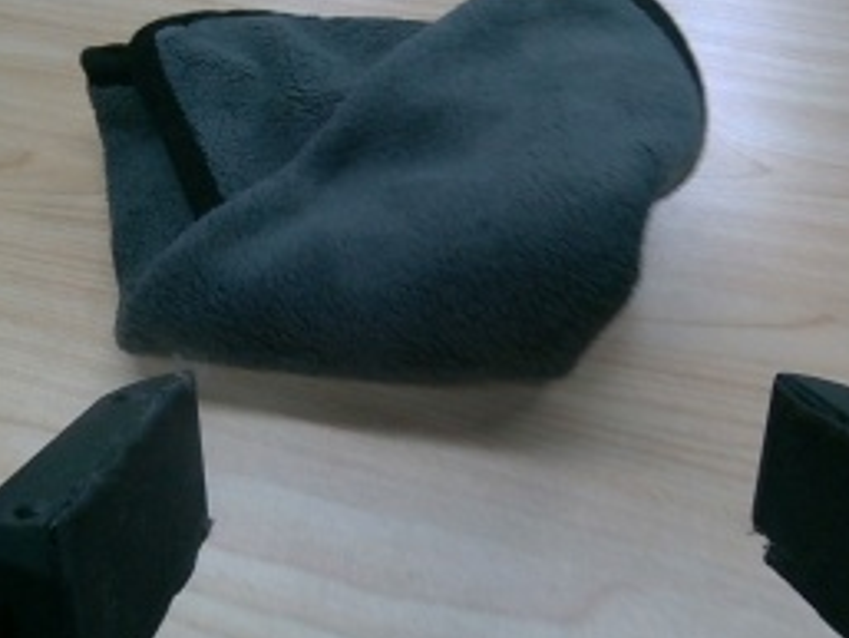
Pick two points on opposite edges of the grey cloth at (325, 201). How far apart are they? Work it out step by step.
Real span ≈ 17.1 cm
Opposite edges: (114, 224), (696, 161)
Span in the image = √((696 - 114)² + (224 - 161)²) = 585 px
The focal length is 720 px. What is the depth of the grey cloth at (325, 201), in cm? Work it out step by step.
Distance = focal length × real span / span in the image = 720 × 17.1 / 585 = 21.0 cm
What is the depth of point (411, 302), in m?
0.177
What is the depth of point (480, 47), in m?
0.203
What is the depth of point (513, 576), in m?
0.172
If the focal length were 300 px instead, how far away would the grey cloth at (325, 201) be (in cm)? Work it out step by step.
Distance = focal length × real span / span in the image = 300 × 17.1 / 585 = 8.8 cm
